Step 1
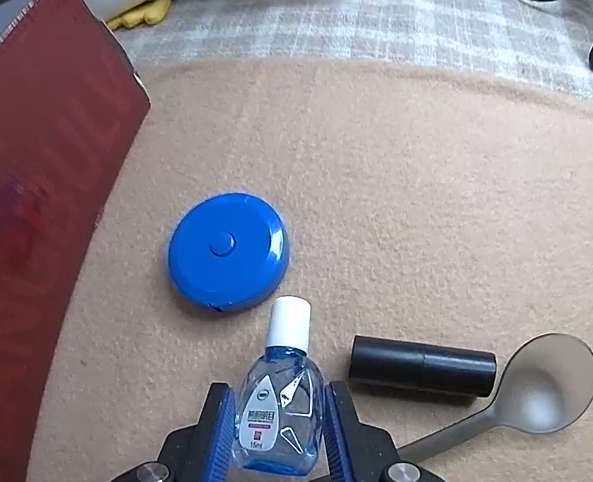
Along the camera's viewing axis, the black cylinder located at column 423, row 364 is 13.1 cm out.
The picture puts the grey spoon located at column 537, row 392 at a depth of 12.5 cm.
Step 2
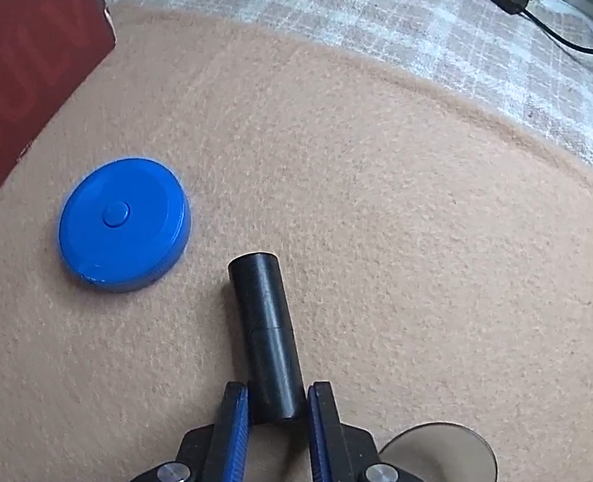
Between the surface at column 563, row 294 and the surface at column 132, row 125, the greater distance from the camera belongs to the surface at column 132, row 125.
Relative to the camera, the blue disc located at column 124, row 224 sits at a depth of 13.4 cm.
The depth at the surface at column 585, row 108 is 18.3 cm.
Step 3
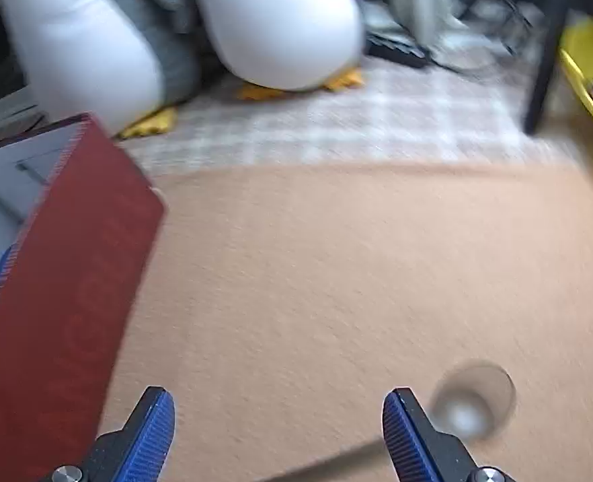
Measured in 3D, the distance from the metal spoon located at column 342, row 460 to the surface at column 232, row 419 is 6.3 cm.
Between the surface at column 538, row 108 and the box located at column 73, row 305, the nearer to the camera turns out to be the box located at column 73, row 305.
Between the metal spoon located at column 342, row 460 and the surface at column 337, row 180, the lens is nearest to the metal spoon located at column 342, row 460.
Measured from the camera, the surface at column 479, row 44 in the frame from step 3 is 32.2 cm away.
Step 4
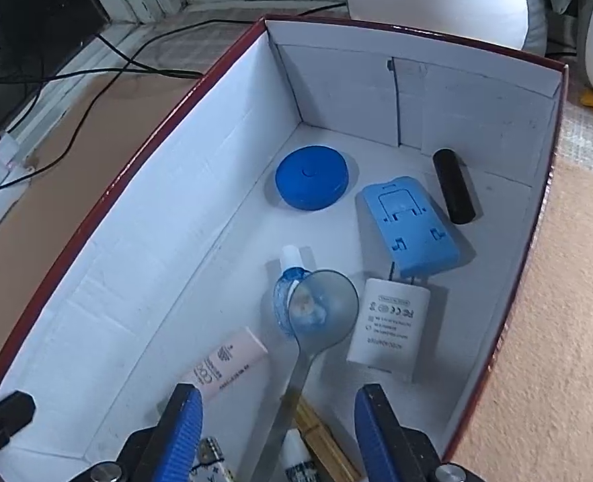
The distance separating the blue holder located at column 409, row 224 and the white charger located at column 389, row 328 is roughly 6.8 cm.
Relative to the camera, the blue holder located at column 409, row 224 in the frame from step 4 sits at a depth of 23.9 cm.
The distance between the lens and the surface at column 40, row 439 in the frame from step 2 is 11.6 cm.
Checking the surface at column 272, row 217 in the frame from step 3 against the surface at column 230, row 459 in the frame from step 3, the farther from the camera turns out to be the surface at column 272, row 217 in the frame from step 3.
